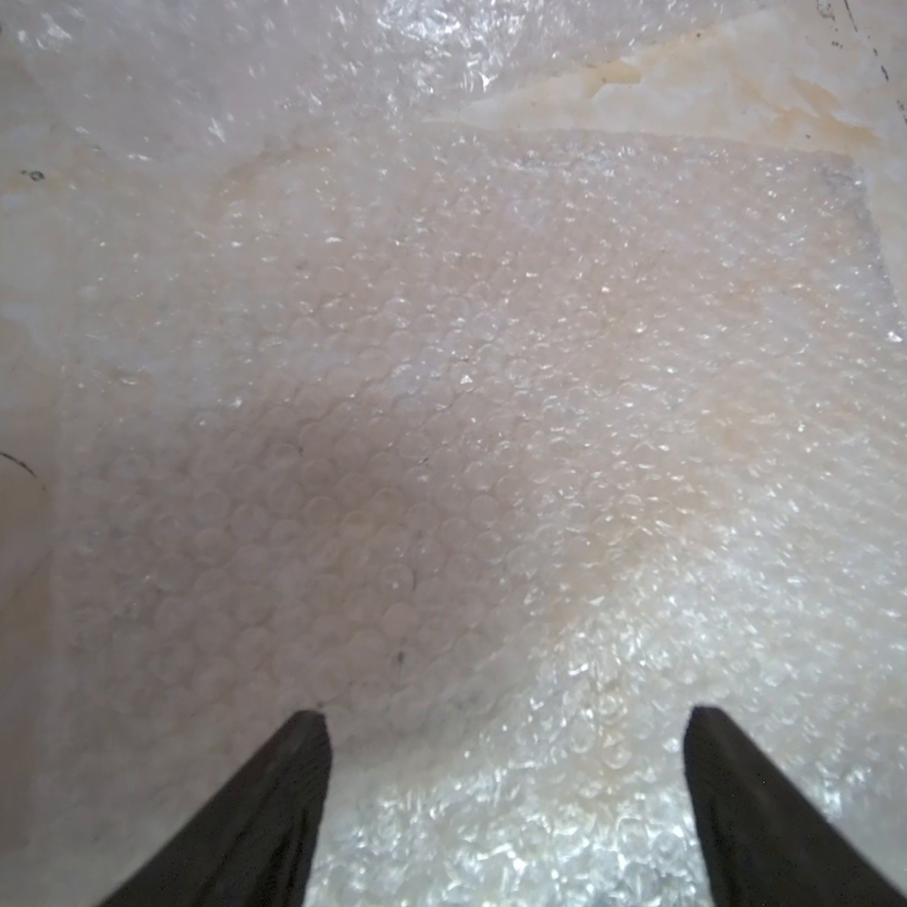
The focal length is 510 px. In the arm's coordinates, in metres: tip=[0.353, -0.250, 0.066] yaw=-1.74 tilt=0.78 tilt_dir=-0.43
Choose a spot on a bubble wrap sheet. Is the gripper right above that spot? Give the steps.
Bubble wrap sheet: at (505, 461)
Spot straight below the gripper: (459, 693)
Gap right in the image: about 0.013 m
Gap up in the image: about 0.063 m
Image right, in the arm's axes = (cos(yaw), sin(yaw)) = (cos(-1.74), sin(-1.74)) = (-0.168, -0.986)
Image up, in the arm's axes = (-sin(yaw), cos(yaw)) = (0.986, -0.168)
Move = gap right * image right + gap up * image up = 0.013 * (-0.168, -0.986) + 0.063 * (0.986, -0.168) = (0.060, -0.023) m
Goal = tip + move = (0.353, -0.250) + (0.060, -0.023) = (0.413, -0.273) m
Distance to move = sqrt(0.060^2 + (-0.023)^2) = 0.064 m
Lined up (within 0.02 m)? 0.064 >= 0.02, so no
